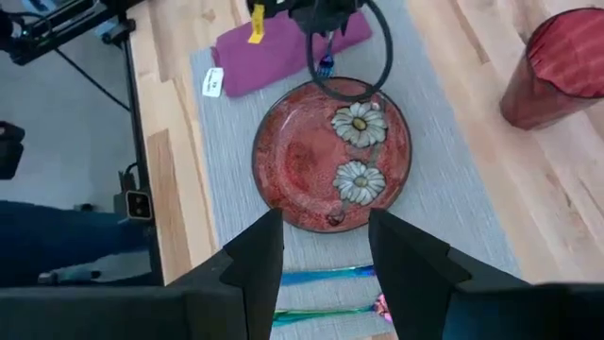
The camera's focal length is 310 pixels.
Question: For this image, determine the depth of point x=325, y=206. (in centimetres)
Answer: Around 40.6 cm

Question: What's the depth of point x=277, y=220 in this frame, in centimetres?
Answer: Around 9.4 cm

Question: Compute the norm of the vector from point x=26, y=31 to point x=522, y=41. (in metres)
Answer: Around 0.907 m

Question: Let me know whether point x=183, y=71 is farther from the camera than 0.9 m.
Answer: No

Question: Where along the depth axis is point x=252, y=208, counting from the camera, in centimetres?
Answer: Around 44.2 cm

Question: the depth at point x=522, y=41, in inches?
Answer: Around 15.6 in

